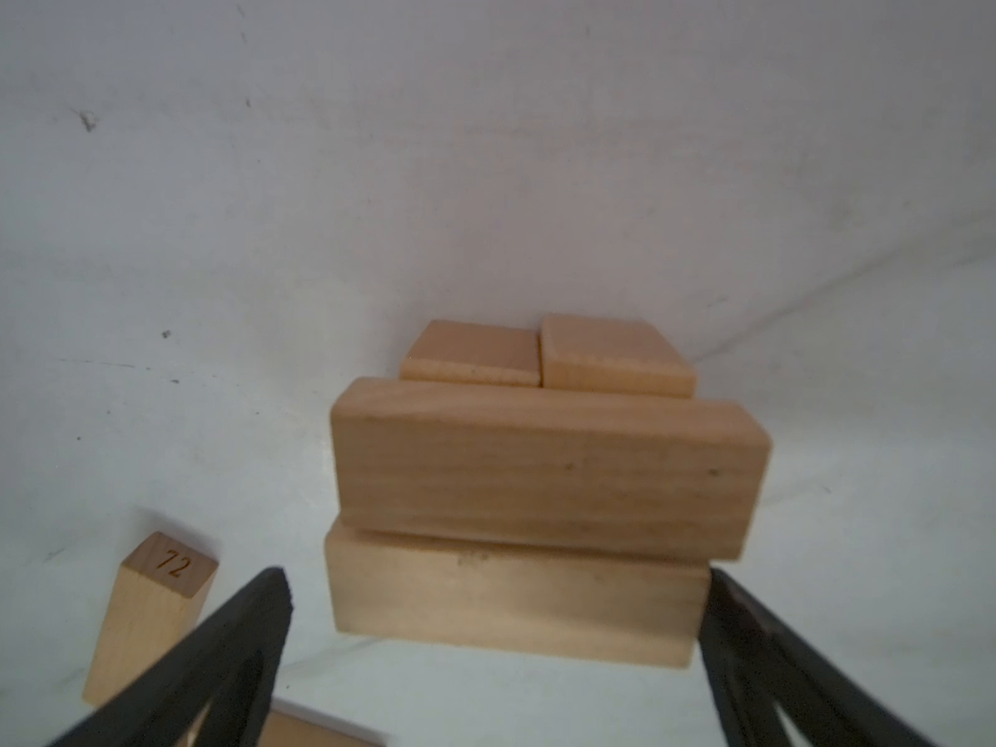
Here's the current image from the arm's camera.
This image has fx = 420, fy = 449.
- please estimate depth for the tan block at (165, 574)
[cm]
- 13.8 centimeters
- How long would the plain block at (613, 473) be if I held it up to a ruler in cm?
- 7.4 centimeters
